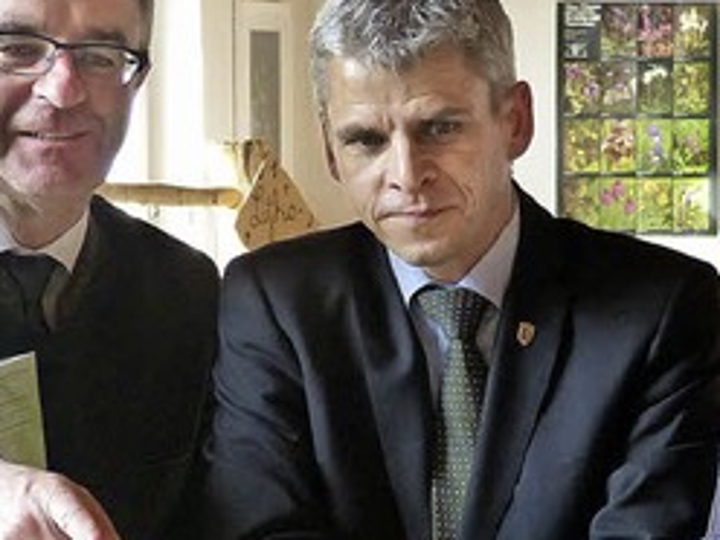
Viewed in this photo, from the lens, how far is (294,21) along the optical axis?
30.0ft

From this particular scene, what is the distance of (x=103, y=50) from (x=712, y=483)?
26.7 inches

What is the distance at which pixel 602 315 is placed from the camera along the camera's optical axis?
2.39m

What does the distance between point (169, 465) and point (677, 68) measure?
6815mm

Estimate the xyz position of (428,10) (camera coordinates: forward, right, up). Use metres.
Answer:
(2.35, 0.06, 0.23)

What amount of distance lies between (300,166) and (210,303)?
21.8ft

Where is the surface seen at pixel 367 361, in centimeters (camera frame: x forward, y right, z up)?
(240, 1, -8)

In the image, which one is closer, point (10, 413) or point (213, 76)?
point (10, 413)

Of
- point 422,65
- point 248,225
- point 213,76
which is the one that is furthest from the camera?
point 213,76

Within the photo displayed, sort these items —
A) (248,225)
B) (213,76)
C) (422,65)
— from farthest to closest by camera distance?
(213,76) > (248,225) > (422,65)

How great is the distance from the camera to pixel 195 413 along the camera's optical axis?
2527 millimetres

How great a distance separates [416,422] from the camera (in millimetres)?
2374

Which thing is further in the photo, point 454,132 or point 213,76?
point 213,76

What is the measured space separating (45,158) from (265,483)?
35 centimetres

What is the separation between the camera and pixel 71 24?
2.40 m

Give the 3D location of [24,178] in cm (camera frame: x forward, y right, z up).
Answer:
(242, -30, 8)

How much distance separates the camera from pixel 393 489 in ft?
7.84

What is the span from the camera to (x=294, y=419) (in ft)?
7.97

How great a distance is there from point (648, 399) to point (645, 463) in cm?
6

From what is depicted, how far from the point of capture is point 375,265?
2.45 meters

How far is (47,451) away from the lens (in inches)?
97.3

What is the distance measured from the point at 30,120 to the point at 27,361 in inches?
9.0

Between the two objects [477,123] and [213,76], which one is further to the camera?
[213,76]
